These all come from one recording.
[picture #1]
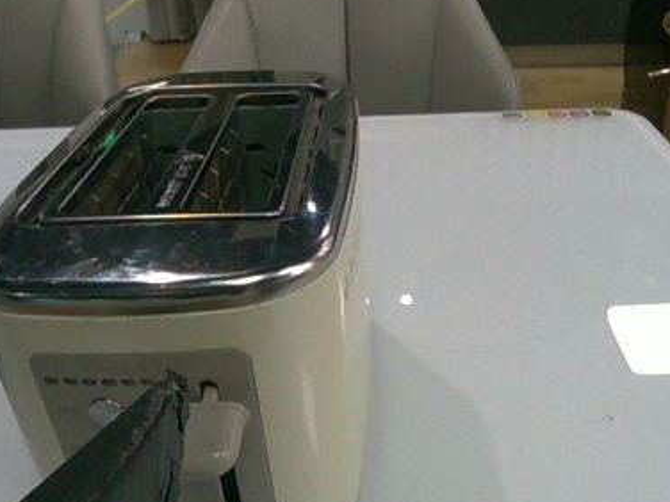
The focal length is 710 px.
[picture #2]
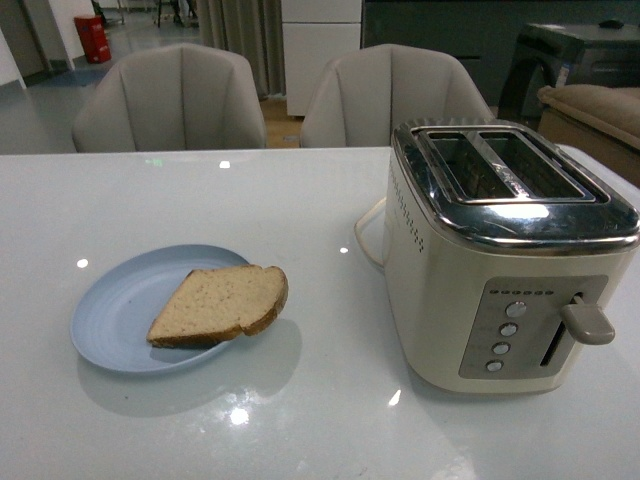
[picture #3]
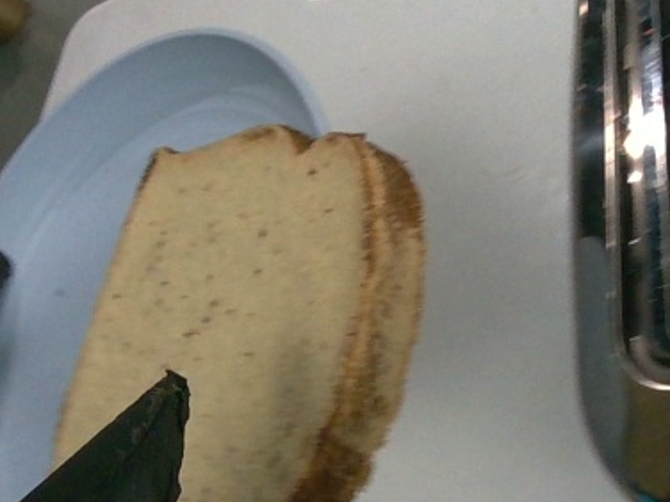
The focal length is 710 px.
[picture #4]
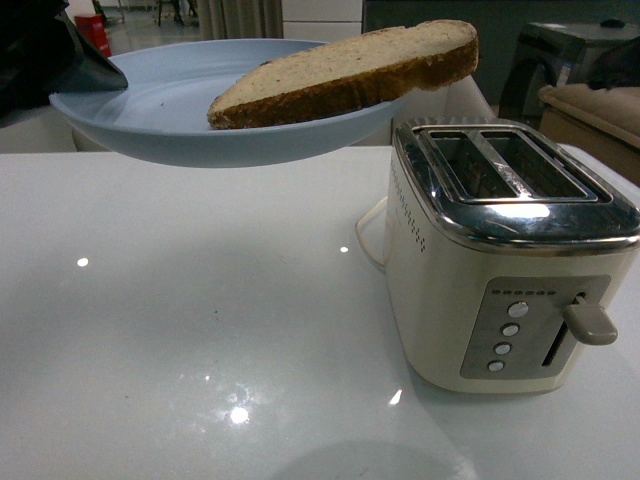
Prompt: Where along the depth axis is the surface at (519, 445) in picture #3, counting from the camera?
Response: Around 416mm.

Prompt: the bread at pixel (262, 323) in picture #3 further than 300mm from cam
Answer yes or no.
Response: No.

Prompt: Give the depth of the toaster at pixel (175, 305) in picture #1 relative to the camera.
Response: Around 257mm.

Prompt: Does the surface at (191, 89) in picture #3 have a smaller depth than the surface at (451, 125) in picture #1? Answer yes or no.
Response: Yes.

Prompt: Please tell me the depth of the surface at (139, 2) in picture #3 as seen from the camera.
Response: Around 890mm.

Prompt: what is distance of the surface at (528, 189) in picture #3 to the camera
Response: Around 469mm.

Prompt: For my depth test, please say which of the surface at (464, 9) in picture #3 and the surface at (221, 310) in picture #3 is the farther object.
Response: The surface at (464, 9) in picture #3.

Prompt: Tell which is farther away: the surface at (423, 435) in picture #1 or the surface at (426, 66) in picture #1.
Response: The surface at (426, 66) in picture #1.

